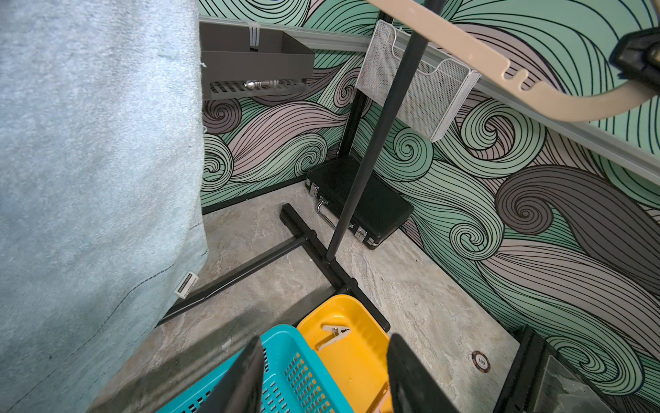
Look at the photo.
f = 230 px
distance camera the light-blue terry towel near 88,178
14.4 centimeters
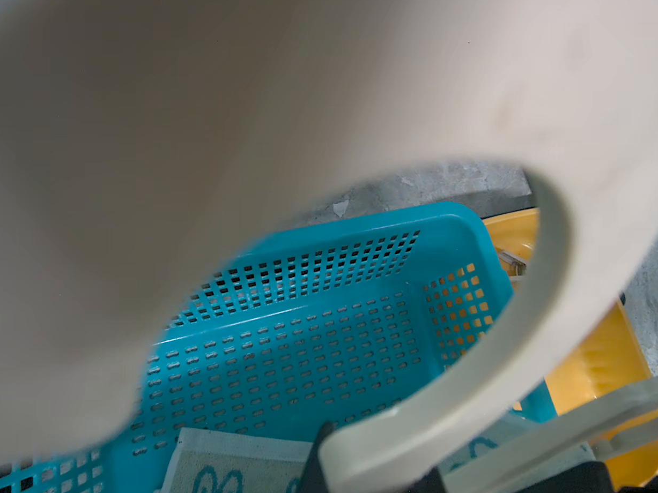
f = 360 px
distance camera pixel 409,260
34.0 centimeters
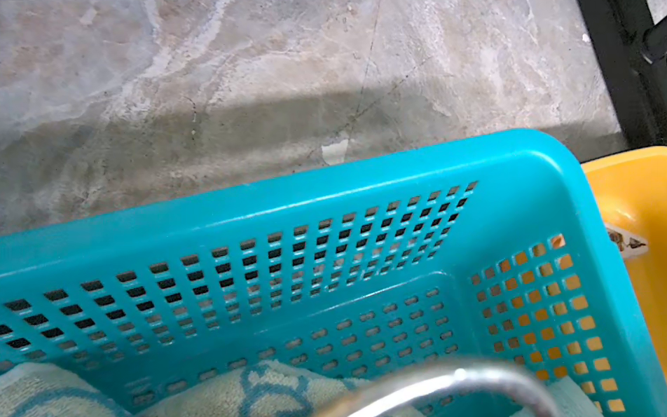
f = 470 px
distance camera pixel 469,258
28.1 centimeters
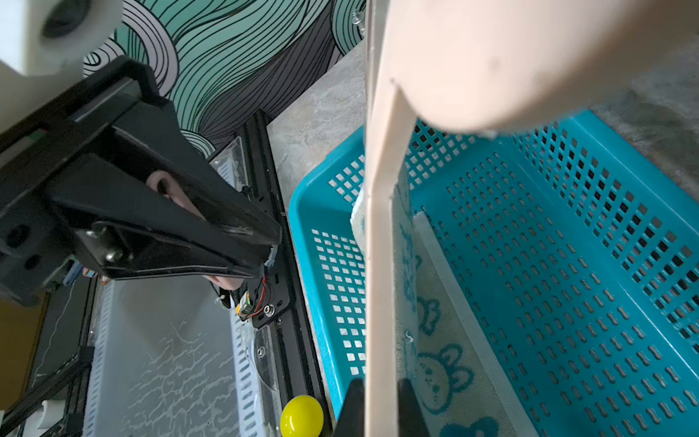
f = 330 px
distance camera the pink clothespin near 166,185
15.7 centimeters
